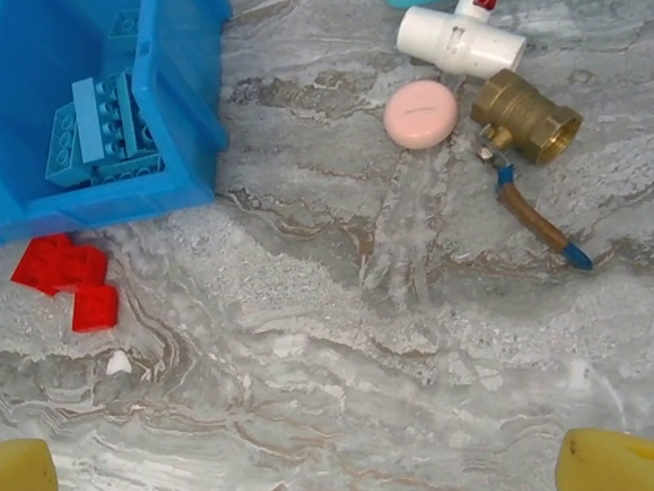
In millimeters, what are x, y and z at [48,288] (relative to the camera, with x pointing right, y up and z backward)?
(-218, -34, -388)

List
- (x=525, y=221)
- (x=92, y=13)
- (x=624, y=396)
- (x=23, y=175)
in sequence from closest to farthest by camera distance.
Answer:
(x=624, y=396)
(x=525, y=221)
(x=23, y=175)
(x=92, y=13)

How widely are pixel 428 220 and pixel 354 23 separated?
18.6 centimetres

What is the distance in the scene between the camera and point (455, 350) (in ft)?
1.01

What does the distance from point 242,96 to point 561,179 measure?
0.821ft

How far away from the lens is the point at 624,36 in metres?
0.35

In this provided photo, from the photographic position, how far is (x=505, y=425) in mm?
285

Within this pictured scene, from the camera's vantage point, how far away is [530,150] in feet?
1.04

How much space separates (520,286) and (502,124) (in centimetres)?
10.0

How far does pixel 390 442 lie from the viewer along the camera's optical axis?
0.30 metres

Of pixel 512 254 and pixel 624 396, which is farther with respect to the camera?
pixel 512 254

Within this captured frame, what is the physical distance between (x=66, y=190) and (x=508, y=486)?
14.84 inches

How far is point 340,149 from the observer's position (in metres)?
0.38

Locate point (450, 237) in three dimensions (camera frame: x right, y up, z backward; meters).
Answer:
(0.079, 0.005, -0.333)

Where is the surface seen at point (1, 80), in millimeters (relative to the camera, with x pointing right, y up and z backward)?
(-240, 122, -369)

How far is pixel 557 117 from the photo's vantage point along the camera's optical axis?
303 millimetres

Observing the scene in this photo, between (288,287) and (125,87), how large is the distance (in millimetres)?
203

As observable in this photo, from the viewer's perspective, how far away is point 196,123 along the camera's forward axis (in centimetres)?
36.0

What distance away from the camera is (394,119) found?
14.00 inches

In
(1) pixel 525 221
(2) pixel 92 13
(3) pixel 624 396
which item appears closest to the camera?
(3) pixel 624 396

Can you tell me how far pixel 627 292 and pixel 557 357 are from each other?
5.3 cm

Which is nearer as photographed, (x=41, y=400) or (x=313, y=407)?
(x=313, y=407)

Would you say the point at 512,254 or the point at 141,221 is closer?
the point at 512,254
